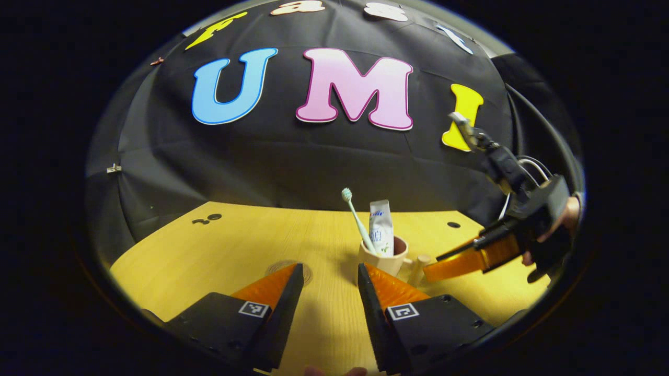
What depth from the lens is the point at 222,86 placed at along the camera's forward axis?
1.109 feet

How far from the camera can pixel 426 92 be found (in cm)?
39.0

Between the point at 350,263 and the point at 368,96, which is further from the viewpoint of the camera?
the point at 368,96

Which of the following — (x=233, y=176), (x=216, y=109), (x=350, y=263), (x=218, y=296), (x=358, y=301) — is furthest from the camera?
(x=233, y=176)

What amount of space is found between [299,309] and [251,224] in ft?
1.105

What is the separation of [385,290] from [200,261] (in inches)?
14.61

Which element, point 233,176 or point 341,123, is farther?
point 233,176

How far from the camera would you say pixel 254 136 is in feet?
1.425

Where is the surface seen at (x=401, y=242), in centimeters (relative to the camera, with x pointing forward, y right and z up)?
(24.7, 11.0, -9.6)

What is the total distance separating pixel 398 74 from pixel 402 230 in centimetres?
55.0

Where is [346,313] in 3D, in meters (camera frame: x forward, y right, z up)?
(0.187, 0.019, -0.210)

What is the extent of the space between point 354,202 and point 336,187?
91 millimetres

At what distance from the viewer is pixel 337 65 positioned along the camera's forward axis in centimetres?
35.1

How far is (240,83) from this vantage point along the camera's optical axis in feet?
1.130

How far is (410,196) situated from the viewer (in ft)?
1.810

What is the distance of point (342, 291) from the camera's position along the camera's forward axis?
23.9cm

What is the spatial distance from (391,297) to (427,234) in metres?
0.425

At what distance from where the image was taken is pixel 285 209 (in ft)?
1.906

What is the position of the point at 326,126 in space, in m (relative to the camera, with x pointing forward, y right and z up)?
(0.434, -0.020, 0.207)

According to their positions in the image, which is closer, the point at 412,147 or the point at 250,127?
the point at 250,127

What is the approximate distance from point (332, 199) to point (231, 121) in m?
0.443

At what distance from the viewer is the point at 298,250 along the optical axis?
0.354 m

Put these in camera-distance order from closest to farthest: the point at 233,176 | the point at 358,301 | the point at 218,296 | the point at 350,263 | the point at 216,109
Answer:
1. the point at 218,296
2. the point at 358,301
3. the point at 350,263
4. the point at 216,109
5. the point at 233,176
